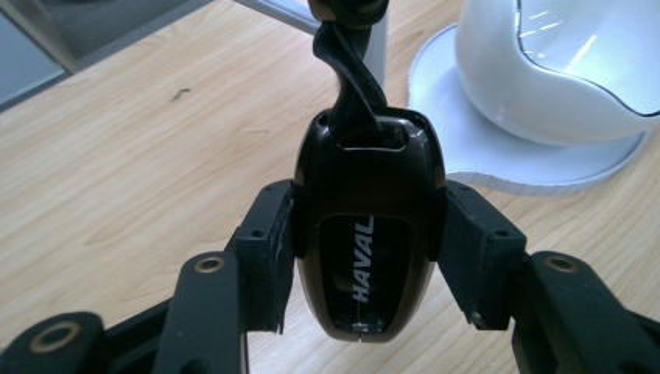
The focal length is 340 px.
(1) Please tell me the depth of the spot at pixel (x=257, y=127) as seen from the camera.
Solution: ~27.4 centimetres
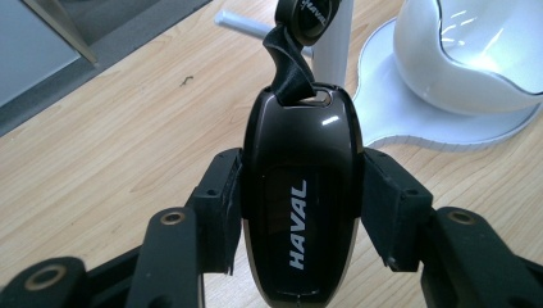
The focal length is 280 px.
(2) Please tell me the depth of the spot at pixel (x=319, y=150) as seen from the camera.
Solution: ~9.0 centimetres
